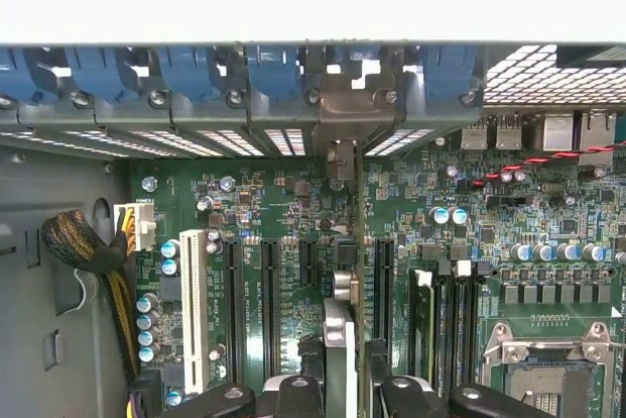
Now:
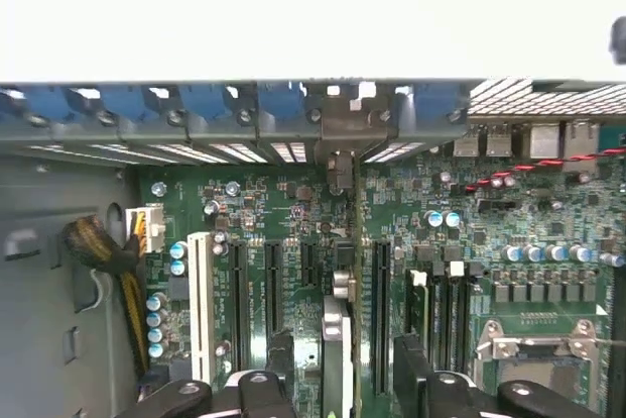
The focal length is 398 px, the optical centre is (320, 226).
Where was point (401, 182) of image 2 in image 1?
[405, 177]
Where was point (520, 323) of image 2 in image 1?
[530, 326]
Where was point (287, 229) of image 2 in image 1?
[285, 227]
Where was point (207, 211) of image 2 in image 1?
[200, 207]
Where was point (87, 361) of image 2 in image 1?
[70, 367]
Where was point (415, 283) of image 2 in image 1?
[420, 283]
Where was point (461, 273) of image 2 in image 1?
[468, 272]
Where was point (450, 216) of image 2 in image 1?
[456, 213]
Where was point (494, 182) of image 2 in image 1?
[504, 176]
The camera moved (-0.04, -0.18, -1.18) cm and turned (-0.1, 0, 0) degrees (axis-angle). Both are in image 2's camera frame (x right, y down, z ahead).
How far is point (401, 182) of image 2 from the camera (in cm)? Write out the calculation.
Match in image 1: (405, 177)
Lens distortion: small
Without the rotation = (405, 177) rotated by (0.1, 0, 0) degrees = (405, 176)
Parallax in y = 176 - 182 = -6 px, too small to triangulate
Estimated depth ~ 22.5 cm
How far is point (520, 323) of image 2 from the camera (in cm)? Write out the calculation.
Match in image 1: (530, 326)
Lens distortion: small
Without the rotation = (530, 326) rotated by (0.1, 0, 0) degrees = (530, 325)
Parallax in x = 530 - 520 = 10 px
Pixels from centre = 530 - 320 = 210 px
Depth = (focal length * move right - pixels from centre * move ahead) / parallax = (398 * (-0.04) - 210 * (-1.18)) / 10 = (-15.92 - (-247.8)) / 10 = 231.88 / 10 = 23.2 cm
